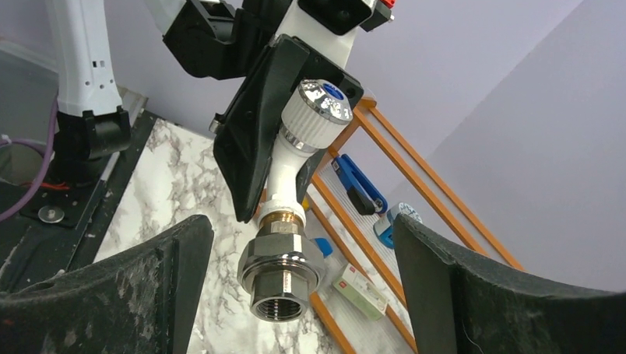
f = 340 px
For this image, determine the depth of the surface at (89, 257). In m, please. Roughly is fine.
0.47 m or so.
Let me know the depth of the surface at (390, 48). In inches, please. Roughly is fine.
About 30 in.
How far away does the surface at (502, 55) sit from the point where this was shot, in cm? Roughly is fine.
Roughly 82 cm.
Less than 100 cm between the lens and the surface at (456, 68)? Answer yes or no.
Yes
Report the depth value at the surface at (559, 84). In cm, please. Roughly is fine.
Approximately 74 cm.
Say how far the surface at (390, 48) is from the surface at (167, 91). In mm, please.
About 519 mm apart.
